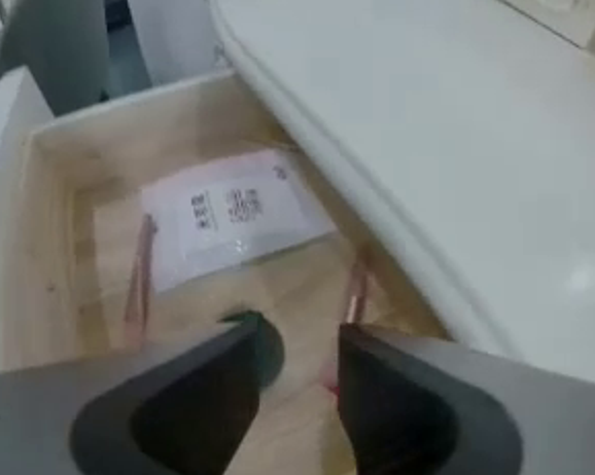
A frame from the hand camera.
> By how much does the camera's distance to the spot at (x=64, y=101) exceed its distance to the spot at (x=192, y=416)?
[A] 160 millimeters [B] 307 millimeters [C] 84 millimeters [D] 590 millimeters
B
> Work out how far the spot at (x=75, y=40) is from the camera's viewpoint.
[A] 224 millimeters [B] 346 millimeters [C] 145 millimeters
B
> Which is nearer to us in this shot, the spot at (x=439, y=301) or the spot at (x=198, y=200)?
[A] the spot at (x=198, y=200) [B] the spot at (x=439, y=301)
B
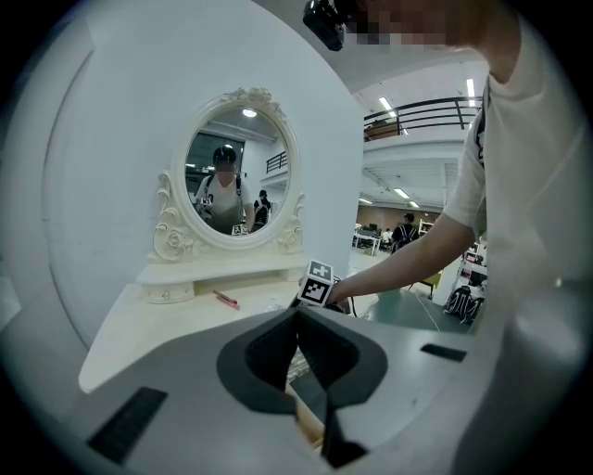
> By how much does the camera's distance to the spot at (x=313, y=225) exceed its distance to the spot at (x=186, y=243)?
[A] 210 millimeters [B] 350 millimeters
B
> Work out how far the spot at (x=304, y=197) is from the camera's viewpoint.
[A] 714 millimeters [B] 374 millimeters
A
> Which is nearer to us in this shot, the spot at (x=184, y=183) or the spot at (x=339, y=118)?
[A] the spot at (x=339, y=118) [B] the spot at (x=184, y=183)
B
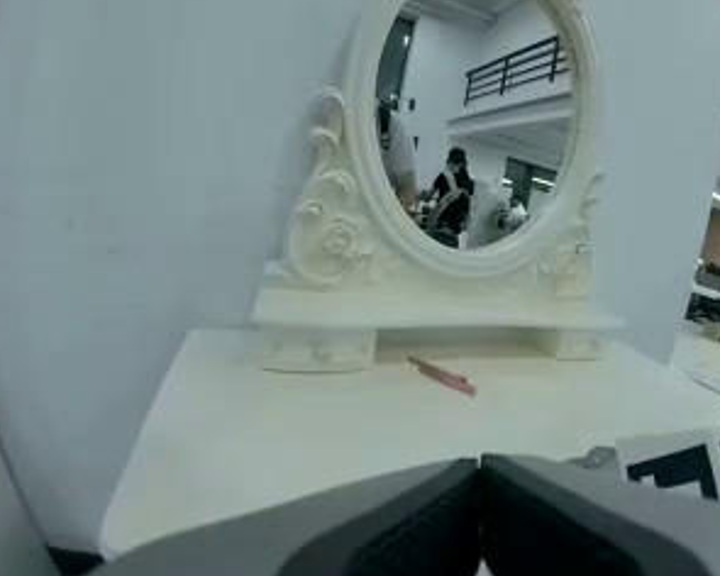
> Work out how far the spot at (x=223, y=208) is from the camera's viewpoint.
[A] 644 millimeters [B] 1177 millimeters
A
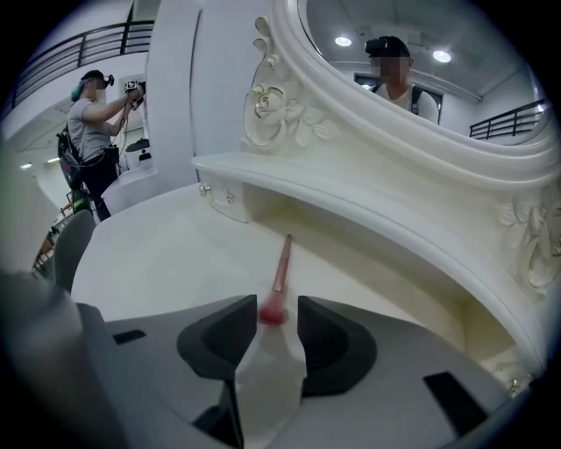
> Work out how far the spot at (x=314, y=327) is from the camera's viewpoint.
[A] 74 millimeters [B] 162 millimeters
A
